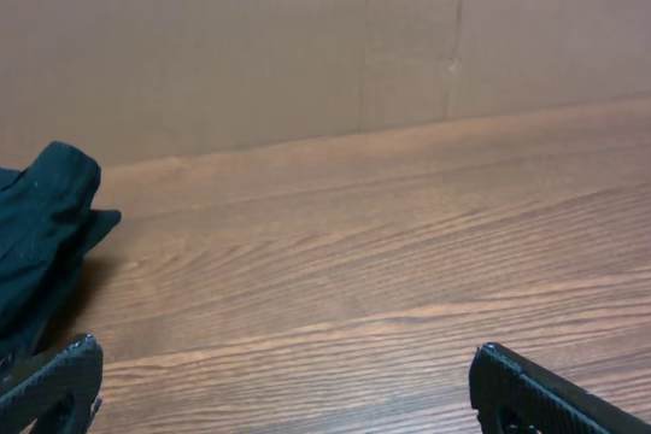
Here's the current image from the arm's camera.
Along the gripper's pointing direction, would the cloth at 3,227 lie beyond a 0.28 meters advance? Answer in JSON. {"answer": false}
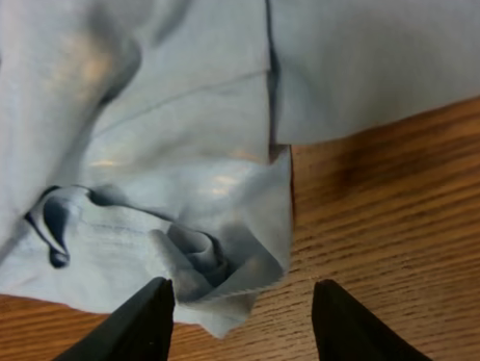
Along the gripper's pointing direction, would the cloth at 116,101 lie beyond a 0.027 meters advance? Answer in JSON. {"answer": true}
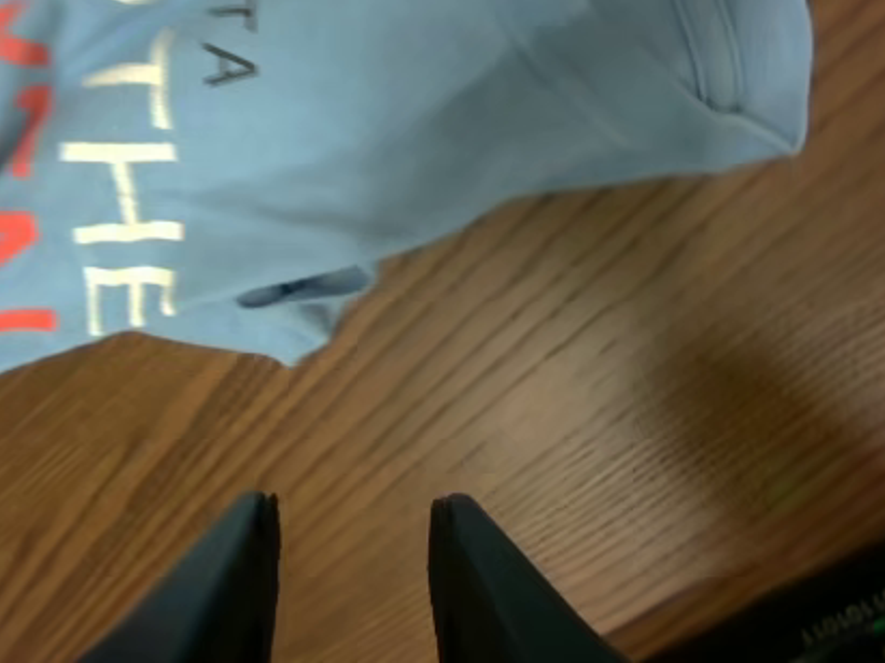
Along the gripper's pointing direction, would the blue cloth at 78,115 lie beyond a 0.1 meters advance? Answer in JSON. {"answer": true}
